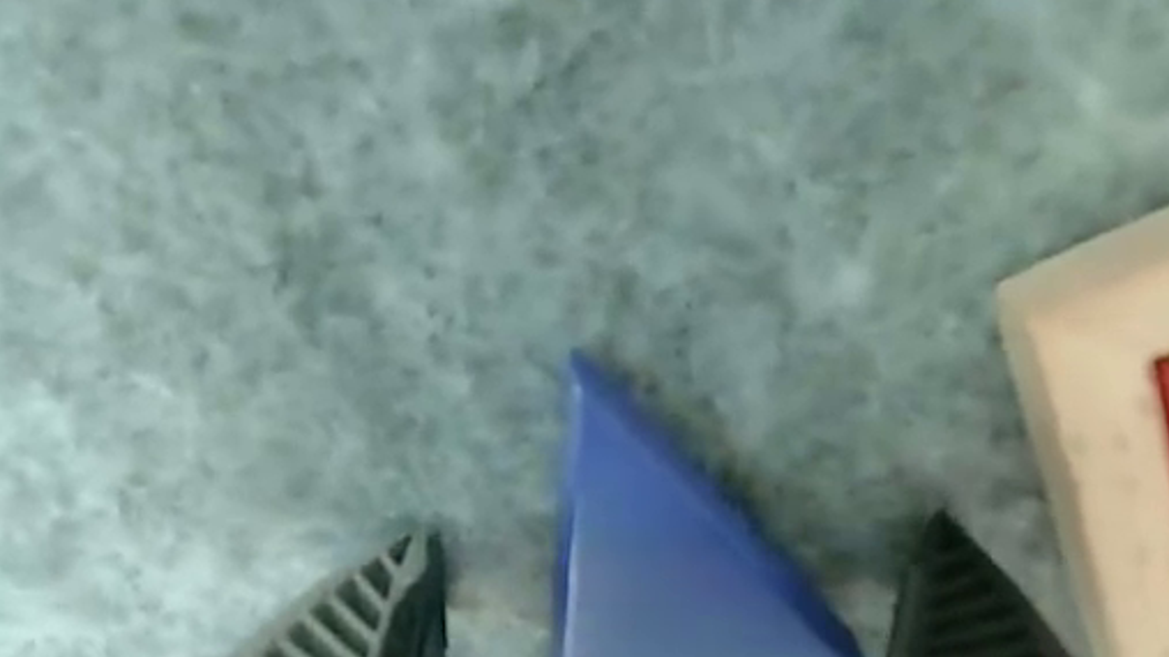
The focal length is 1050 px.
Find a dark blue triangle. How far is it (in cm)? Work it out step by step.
Position in the image: (699, 642)
Endpoints: (553, 613), (850, 633)
Size in pixels = √((850 - 553)² + (633 - 613)²) = 298 px
Physical size ≈ 3.2 cm
Distance = focal length × physical size / size in pixels = 1050 × 3.2 / 298 = 11.3 cm
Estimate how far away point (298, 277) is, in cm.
9.9
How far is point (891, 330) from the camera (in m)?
0.104
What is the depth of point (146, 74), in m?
0.090
